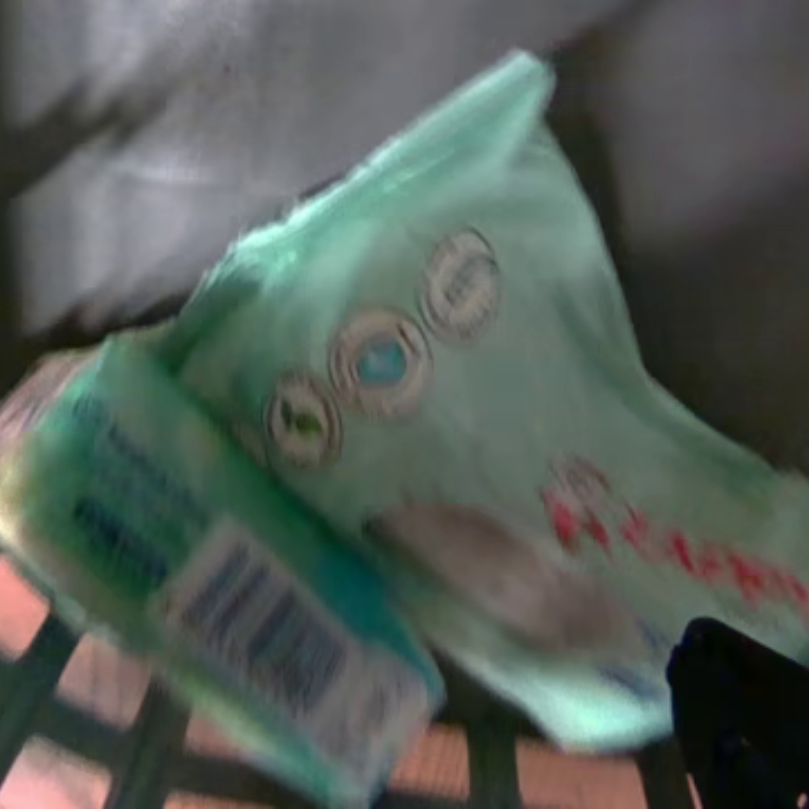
required fingertip move to reach the barcode near column 243, row 610 ... left by 0.9 centimeters; up by 0.5 centimeters; forward by 0.5 centimeters
planar gripper move to the green packet near column 183, row 560 ... left by 1.6 centimeters; up by 1.3 centimeters
